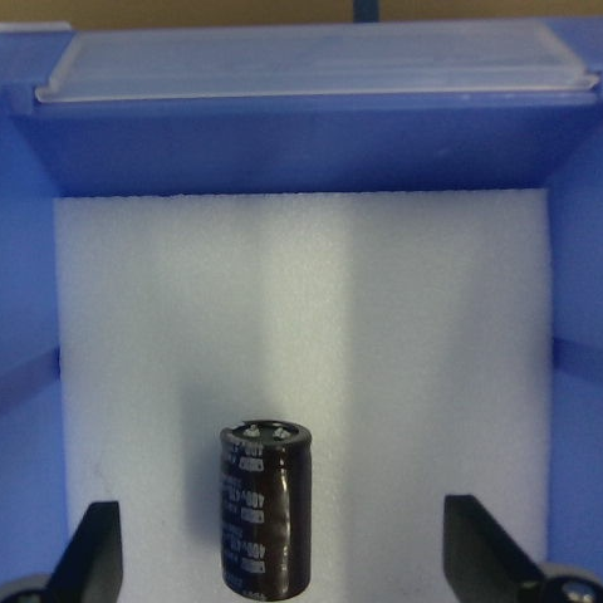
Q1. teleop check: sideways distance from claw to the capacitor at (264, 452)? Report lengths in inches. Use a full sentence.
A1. I need to move sideways to line up with the capacitor, and the move is 0.1 inches left.

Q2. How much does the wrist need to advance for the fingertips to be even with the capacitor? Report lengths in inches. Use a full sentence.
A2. The approach-axis offset between the TCP and the capacitor is 1.5 inches.

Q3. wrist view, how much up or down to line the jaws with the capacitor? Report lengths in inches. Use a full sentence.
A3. Looking through the wrist camera, the vertical separation between the gripper's forward line and the capacitor is 0.2 inches up.

